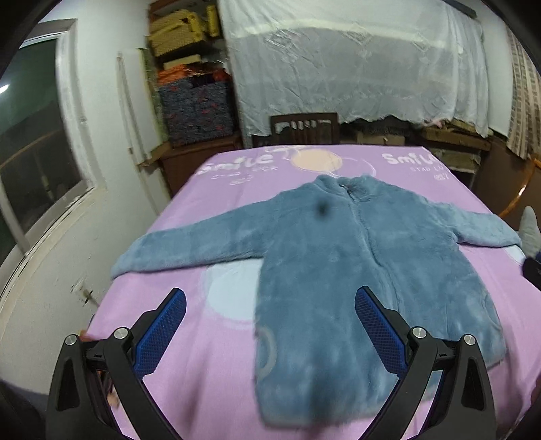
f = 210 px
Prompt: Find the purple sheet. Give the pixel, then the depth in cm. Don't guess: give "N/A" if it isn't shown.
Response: column 203, row 355, 19.4 cm

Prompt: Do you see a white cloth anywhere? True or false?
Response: True

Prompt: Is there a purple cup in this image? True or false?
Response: False

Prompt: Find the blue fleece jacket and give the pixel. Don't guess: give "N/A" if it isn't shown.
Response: column 355, row 271

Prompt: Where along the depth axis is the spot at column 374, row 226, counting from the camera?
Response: 32.3 cm

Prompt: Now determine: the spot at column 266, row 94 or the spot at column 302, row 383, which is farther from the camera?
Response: The spot at column 266, row 94

